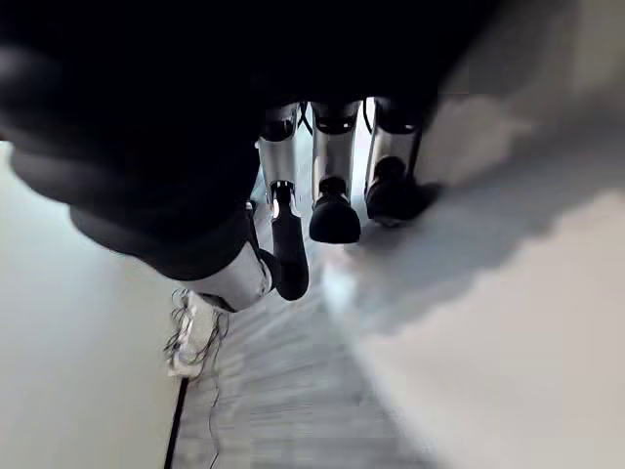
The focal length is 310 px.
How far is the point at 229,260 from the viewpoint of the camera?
116 mm

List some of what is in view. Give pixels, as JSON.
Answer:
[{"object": "quilt", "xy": [508, 322]}]

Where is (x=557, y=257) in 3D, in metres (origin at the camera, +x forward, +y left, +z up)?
(0.136, -0.115, -0.004)

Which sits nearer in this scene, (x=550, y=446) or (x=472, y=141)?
(x=550, y=446)

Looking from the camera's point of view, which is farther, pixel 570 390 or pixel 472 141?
pixel 472 141

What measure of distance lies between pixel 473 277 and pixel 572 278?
4.5cm

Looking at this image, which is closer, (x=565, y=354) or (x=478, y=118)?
(x=565, y=354)

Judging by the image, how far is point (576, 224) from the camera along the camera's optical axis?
13.2 centimetres

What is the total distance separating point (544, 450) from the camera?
5.08 inches

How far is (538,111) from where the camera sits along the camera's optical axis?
5.97 inches

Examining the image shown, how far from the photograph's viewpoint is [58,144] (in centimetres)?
6.5

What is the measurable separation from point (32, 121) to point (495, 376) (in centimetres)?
19.7

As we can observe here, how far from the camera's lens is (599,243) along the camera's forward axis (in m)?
0.124

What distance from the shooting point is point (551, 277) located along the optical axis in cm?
13.7

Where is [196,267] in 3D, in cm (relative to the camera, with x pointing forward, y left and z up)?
(11.2, 3.7, -0.6)

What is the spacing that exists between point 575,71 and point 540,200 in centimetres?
6.0

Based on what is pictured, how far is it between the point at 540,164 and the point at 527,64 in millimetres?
56

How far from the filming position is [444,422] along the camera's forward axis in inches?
6.78
